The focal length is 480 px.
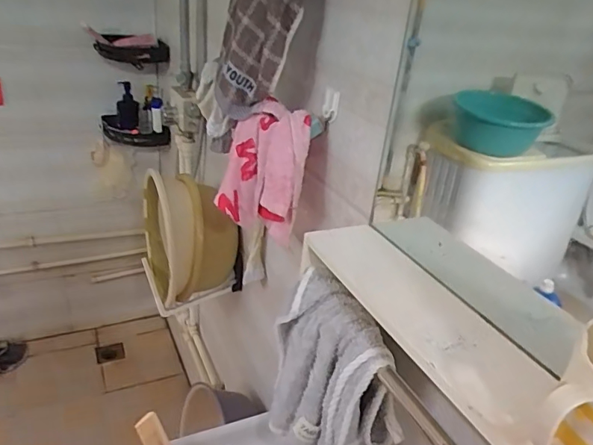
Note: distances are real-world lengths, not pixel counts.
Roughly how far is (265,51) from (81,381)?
1.668 m

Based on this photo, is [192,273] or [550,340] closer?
[550,340]

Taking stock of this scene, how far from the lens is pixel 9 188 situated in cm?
167.6

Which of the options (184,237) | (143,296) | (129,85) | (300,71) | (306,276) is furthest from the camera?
(143,296)

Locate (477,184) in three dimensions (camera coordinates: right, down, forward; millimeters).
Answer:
(789, -168, 2104)

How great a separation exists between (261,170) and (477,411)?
0.472m

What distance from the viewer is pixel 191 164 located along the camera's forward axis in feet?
4.624

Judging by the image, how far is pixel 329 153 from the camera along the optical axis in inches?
28.49

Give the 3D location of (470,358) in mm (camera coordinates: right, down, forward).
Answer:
(153, 120, 424)

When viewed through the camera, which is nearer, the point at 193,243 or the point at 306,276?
the point at 306,276

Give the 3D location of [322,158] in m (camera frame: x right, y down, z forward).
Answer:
(0.040, -0.099, 0.745)

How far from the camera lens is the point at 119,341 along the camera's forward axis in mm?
2133

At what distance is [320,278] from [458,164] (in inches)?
66.86

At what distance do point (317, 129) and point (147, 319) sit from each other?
5.472 ft

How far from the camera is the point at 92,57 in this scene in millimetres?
1573

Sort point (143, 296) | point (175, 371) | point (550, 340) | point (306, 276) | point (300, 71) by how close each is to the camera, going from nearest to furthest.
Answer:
1. point (550, 340)
2. point (306, 276)
3. point (300, 71)
4. point (175, 371)
5. point (143, 296)

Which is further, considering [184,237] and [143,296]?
[143,296]

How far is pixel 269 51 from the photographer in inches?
26.39

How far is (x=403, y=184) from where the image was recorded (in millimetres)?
2759

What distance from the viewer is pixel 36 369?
1869mm

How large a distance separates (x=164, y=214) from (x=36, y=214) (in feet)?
3.134

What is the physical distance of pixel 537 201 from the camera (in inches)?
85.09

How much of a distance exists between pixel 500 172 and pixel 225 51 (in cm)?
166.1
